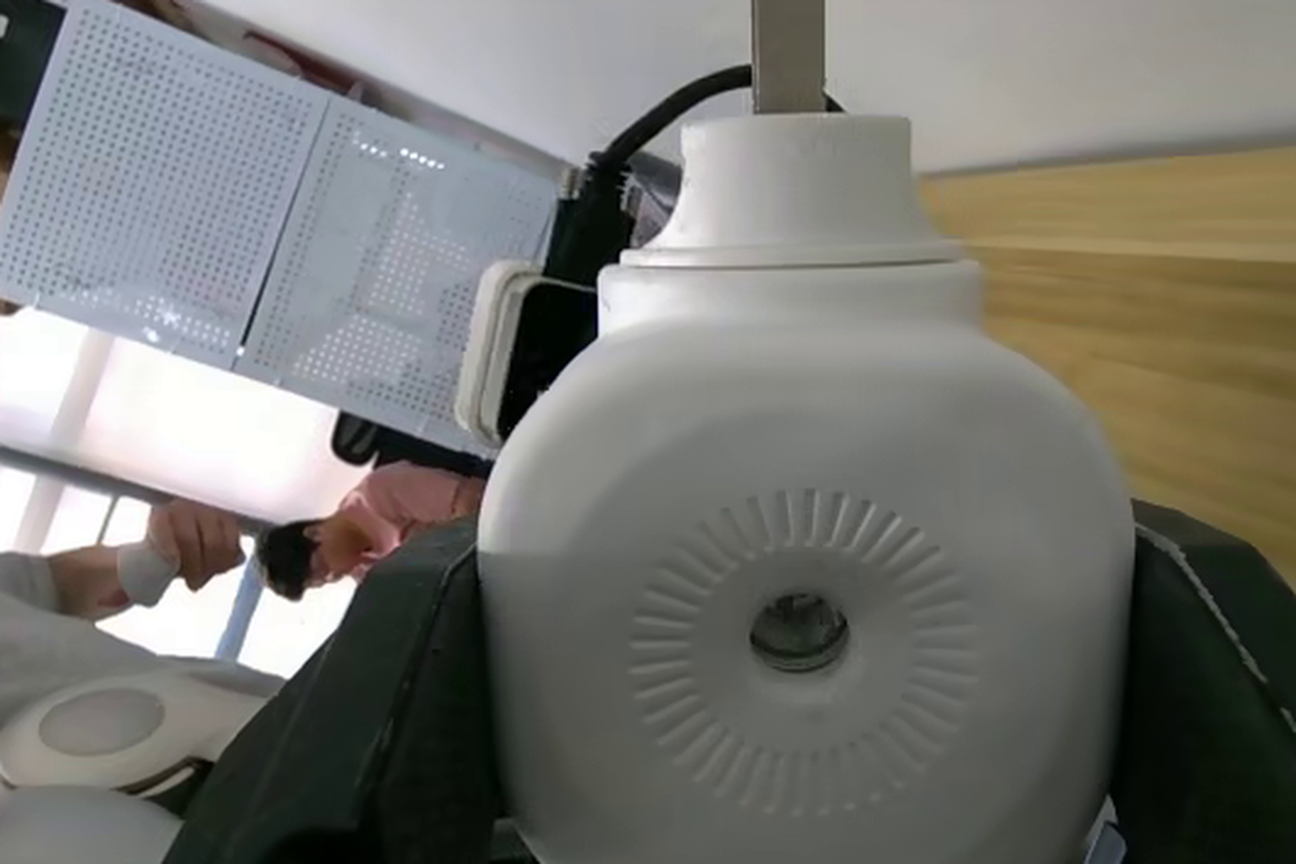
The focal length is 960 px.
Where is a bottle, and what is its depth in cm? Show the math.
Location: (806, 538)
Opposite edges: (482, 525), (1131, 525)
Apparent size = 1131 - 482 = 649 px
Actual size ~ 5.5 cm
Distance from the camera = focal length * actual size / apparent size = 960 * 5.5 / 649 = 8.1 cm
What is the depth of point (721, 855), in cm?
8.3
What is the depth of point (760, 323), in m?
0.080
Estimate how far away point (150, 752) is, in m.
0.340
